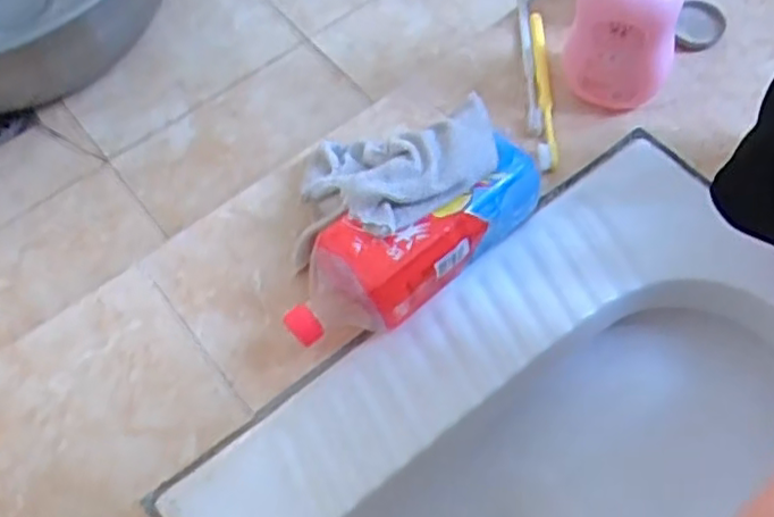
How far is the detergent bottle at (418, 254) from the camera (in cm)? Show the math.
Edge pixels: (292, 337), (522, 148)
Actual size ≈ 23.0 cm
Size in the image = √((522 − 292)² + (337 − 148)²) = 298 px
Focal length ≈ 740 px
Depth = focal length × actual size ÷ size in the image = 740 × 23.0 ÷ 298 = 57.1 cm
